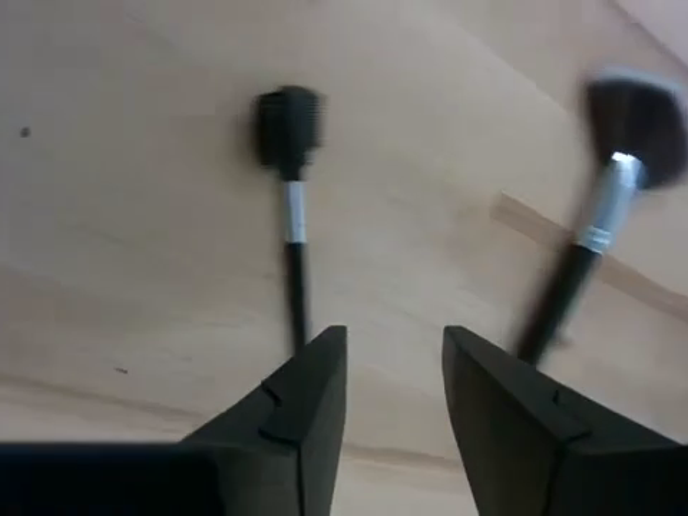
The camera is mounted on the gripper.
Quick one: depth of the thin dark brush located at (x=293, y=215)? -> 159 millimetres.
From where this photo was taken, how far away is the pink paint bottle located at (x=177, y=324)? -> Not visible.
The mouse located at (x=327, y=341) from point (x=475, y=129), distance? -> Not in the image.
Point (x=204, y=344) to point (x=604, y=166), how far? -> 184 millimetres.
